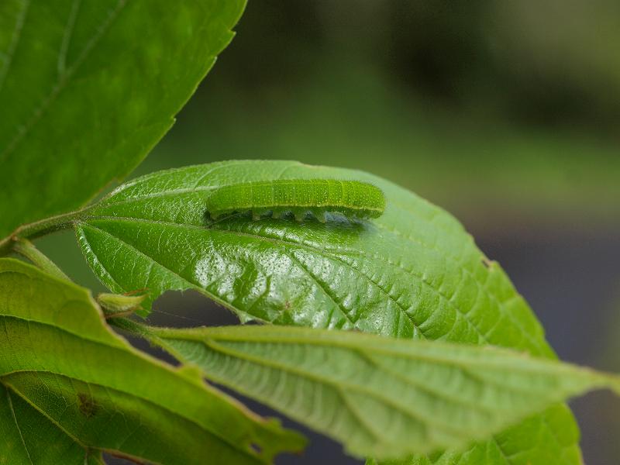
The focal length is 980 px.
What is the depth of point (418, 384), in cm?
9.6
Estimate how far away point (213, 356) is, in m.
0.106
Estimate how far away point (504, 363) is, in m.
0.094
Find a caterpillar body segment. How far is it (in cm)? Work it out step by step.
Position in the image: (298, 199)
Edge pixels: (207, 199), (384, 198)
Size in the image = √((384 − 207)² + (199 − 198)²) = 177 px
Physical size ≈ 2.6 cm
Distance from the camera = focal length × physical size ÷ size in the image = 980 × 2.6 ÷ 177 = 14.4 cm
